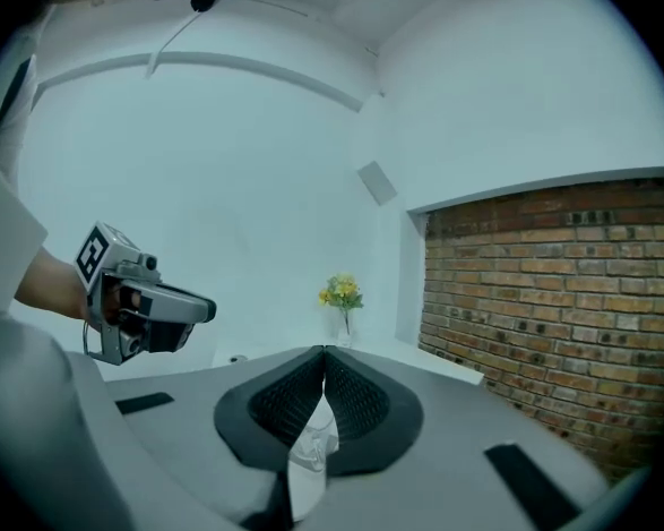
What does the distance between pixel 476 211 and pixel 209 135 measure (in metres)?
1.183

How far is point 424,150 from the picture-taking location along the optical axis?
2.196 feet

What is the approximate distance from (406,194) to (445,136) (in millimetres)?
330

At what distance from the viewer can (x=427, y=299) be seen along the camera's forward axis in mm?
835

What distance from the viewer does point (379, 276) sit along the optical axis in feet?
2.864

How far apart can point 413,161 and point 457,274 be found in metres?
0.590

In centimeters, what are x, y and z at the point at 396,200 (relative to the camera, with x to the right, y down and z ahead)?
(32.7, -32.2, 80.1)

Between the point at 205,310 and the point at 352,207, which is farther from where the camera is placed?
the point at 352,207

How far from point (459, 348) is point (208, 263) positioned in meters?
1.115

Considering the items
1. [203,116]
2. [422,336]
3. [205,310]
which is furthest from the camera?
[422,336]

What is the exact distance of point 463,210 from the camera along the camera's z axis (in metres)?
0.666

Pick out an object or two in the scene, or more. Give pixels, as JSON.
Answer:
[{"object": "cup", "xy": [309, 453]}]

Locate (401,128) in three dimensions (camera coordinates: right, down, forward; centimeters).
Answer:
(39.6, -76.3, 76.2)

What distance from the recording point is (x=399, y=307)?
2.617 ft

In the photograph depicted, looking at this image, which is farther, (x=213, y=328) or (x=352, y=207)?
(x=352, y=207)

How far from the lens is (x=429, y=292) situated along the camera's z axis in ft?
2.714

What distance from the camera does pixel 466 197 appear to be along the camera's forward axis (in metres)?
0.560

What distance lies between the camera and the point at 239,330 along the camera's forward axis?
0.597 m
